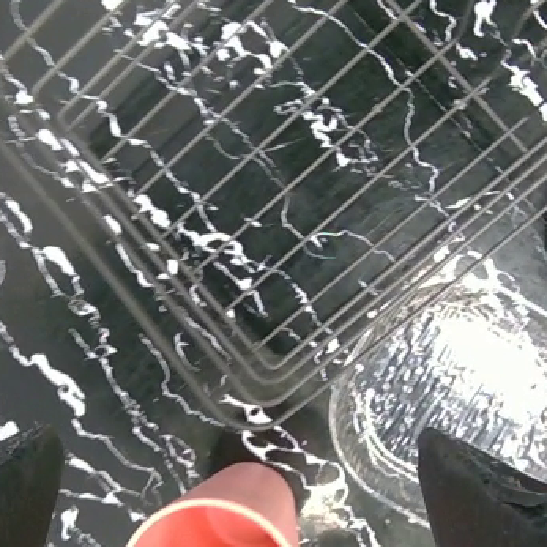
Q: Should the gripper move right or left so that it ends up farther from the dish rack @ (273, 152)?
A: Left
Q: Does a forward move of 70 centimetres take the gripper's fingertips past the dish rack @ (273, 152)? Yes or no?
A: Yes
